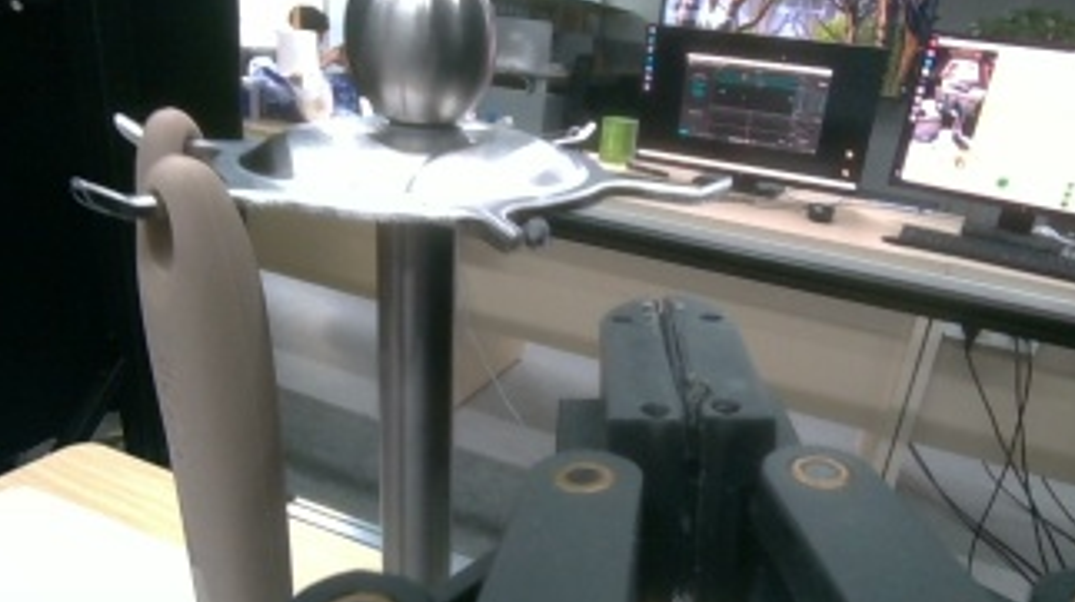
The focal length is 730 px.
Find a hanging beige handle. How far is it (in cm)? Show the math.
Location: (211, 394)
Edges: (160, 406), (275, 387)
Apparent size = √((275 - 160)² + (406 - 387)²) = 117 px
Physical size ≈ 2.2 cm
Depth = focal length · physical size / apparent size = 730 · 2.2 / 117 = 13.7 cm
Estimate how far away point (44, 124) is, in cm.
131.7
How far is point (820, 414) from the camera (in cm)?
165.2
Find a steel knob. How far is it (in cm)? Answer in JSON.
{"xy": [421, 34], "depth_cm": 14.2}
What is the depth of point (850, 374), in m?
1.599
